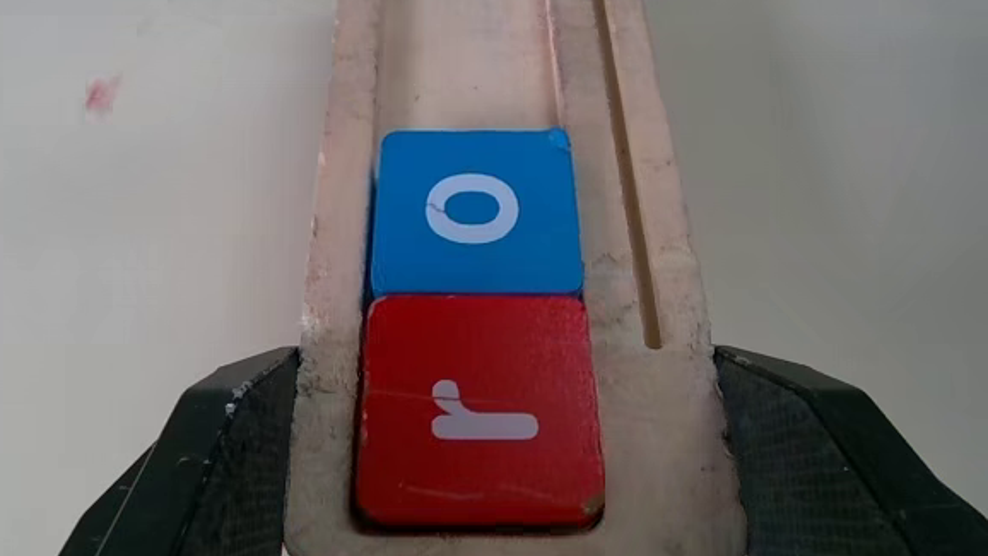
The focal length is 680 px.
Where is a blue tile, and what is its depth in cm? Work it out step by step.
Location: (477, 209)
Endpoints: (374, 212), (576, 211)
Span in the image = √((576 - 374)² + (212 - 211)²) = 202 px
Physical span ≈ 3.1 cm
Distance from the camera = focal length × physical span / span in the image = 680 × 3.1 / 202 = 10.4 cm
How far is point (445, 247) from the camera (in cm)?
10.2
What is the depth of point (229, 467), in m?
0.070
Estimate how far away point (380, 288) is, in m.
0.098
